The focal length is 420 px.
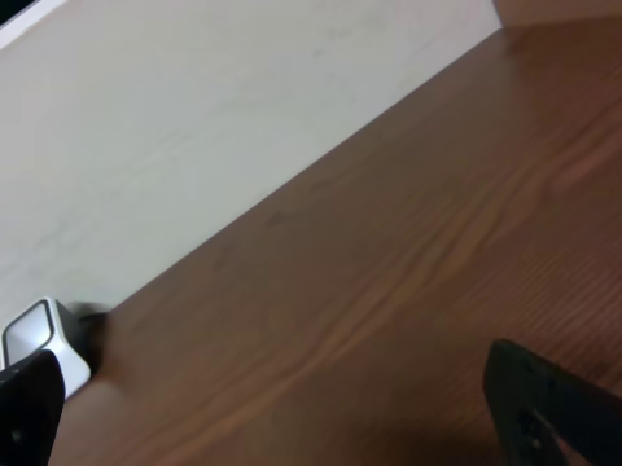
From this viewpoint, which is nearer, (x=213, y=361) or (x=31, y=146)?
(x=213, y=361)

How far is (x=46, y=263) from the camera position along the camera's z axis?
1.819 ft

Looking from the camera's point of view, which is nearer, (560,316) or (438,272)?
(560,316)

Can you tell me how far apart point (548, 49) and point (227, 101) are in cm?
40.1

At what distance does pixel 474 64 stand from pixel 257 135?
32.0 cm

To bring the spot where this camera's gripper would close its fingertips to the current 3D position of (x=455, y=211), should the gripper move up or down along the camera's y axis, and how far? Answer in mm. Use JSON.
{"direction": "up", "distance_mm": 54}

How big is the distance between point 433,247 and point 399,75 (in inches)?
14.45

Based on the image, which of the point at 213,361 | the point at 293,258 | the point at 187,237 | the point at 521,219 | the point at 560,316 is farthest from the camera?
the point at 187,237

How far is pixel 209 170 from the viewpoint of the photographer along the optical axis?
0.588 m

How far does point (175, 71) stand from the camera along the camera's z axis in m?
0.530

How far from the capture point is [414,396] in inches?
10.69

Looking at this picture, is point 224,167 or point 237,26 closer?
point 237,26

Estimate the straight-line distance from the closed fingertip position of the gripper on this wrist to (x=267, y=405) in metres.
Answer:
0.250

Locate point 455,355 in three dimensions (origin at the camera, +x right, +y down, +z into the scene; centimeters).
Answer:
(9.1, 7.8, 28.0)

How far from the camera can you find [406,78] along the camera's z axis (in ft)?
2.105

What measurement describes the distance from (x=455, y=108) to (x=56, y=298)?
60.4 cm

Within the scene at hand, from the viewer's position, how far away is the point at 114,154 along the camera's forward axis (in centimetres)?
53.8

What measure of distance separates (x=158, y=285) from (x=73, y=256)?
12.8 cm

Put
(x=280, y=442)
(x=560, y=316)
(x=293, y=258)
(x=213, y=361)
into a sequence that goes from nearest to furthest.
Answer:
(x=560, y=316) → (x=280, y=442) → (x=213, y=361) → (x=293, y=258)

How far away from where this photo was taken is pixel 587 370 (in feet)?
0.775

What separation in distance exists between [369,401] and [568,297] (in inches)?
5.46

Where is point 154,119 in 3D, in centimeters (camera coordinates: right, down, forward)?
(-20.8, -15.1, 54.1)

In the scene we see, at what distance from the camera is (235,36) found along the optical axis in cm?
54.1

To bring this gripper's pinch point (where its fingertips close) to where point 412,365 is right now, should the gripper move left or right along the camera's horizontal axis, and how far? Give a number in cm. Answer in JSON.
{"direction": "right", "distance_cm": 7.8}

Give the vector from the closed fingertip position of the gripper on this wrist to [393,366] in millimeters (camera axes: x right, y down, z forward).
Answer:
(66, 57, 201)

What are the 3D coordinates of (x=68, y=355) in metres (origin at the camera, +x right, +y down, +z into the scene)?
(-0.284, 0.144, 0.464)

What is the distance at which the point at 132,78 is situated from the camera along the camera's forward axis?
515 mm
